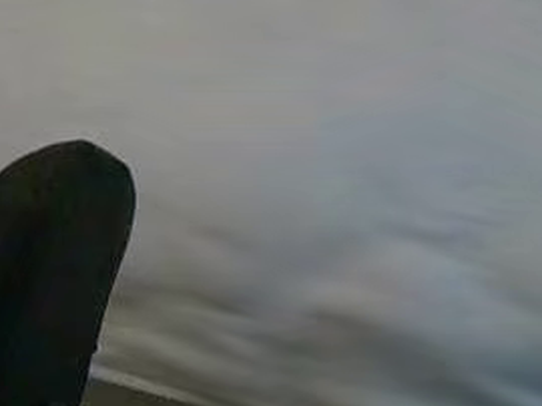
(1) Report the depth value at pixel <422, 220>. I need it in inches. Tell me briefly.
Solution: The z-distance from the camera to pixel <422, 220> is 14.3 in.
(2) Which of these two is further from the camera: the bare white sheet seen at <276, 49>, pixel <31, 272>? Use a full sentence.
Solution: Of the bare white sheet seen at <276, 49> and pixel <31, 272>, the more distant from the viewpoint is the bare white sheet seen at <276, 49>.
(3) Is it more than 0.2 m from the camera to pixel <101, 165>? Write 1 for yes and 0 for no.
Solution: 0
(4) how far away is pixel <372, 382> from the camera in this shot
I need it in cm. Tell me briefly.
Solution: In camera coordinates, pixel <372, 382> has a depth of 36.6 cm.
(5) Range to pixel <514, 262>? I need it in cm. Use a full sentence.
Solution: Seen from the camera, pixel <514, 262> lies at a depth of 34.6 cm.
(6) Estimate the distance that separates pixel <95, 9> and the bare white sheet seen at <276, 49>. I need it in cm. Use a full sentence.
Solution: The Euclidean distance from pixel <95, 9> to the bare white sheet seen at <276, 49> measures 12.2 cm.
